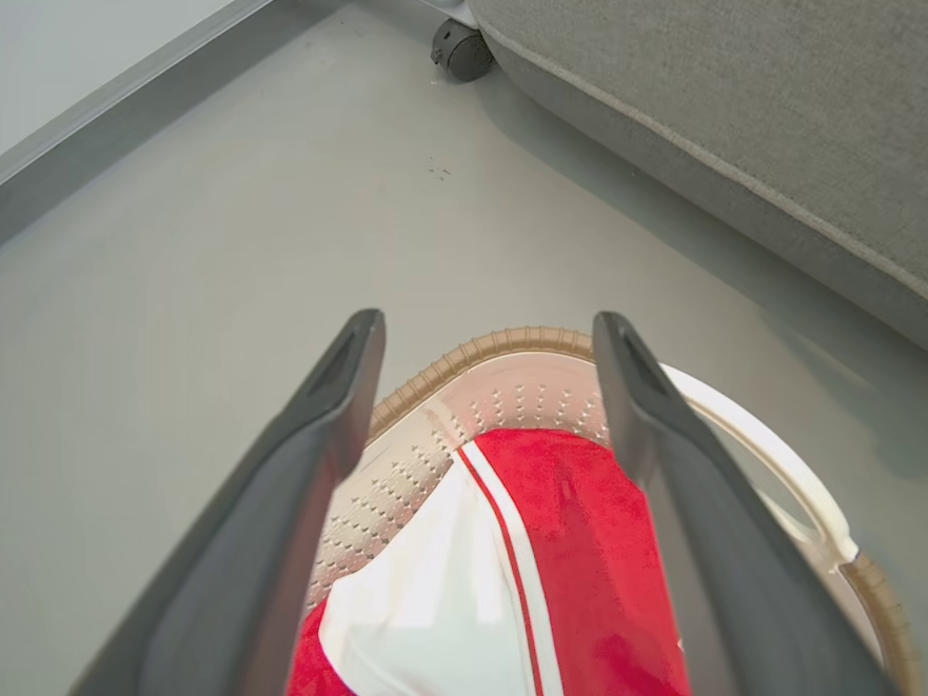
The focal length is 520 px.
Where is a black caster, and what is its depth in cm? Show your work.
Pixel: (462, 48)
Endpoints: (438, 28), (484, 74)
Apparent size = √((484 − 438)² + (74 − 28)²) = 65 px
Actual size ≈ 6.1 cm
Distance from the camera = focal length × actual size ÷ apparent size = 520 × 6.1 ÷ 65 = 48.8 cm
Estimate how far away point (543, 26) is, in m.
0.345
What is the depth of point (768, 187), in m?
0.307
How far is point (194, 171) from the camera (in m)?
0.484
